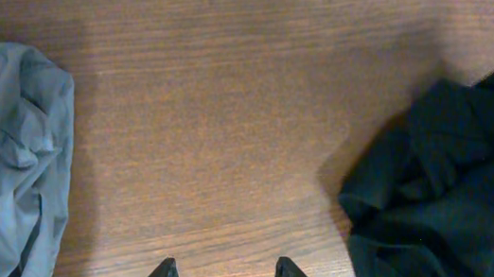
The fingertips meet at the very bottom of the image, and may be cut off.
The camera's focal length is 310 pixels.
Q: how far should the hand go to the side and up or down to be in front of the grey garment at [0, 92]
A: 6.0 inches to the left and 1.1 inches up.
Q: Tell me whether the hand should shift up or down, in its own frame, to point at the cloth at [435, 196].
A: Down.
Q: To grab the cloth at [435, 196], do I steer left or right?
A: Right.
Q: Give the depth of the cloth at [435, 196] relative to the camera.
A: 8.8 inches.
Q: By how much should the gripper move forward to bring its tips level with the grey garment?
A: 5.2 inches.
